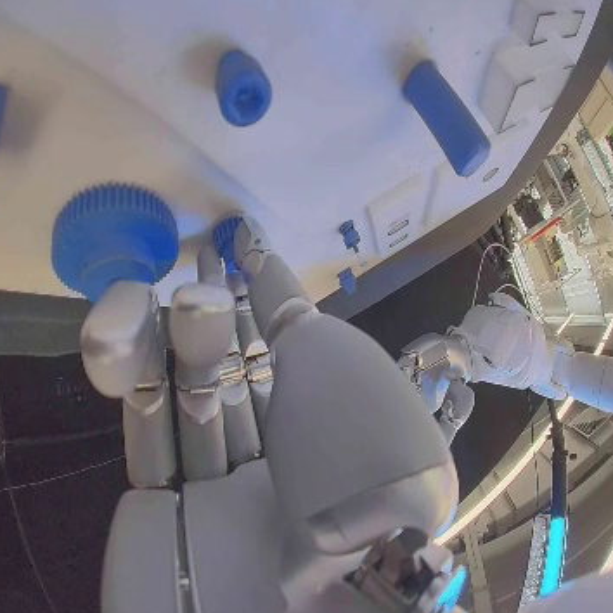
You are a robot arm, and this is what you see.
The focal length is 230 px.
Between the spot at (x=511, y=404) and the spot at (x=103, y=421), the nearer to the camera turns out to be the spot at (x=103, y=421).
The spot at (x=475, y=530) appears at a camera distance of 1.902 m.
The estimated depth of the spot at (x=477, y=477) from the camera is 1.041 m.
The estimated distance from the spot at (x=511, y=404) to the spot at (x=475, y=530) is 2.078 m.
